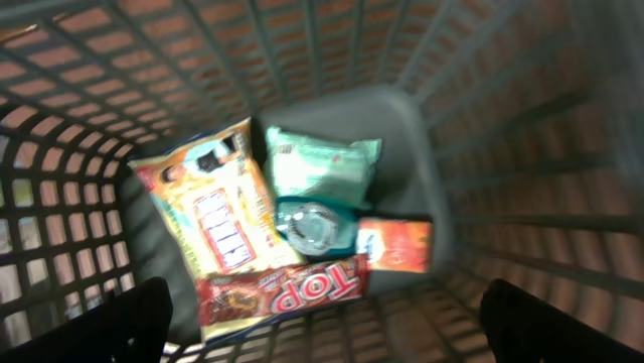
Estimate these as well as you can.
Question: Which of the small orange packet at (394, 240) or the pale green packet at (316, 166) sits with a smaller gap to the image's upper border?
Answer: The pale green packet

Question: If the image is read out row by row starting from the top, is the small orange packet at (394, 240) reached before the pale green packet at (316, 166)?
Answer: No

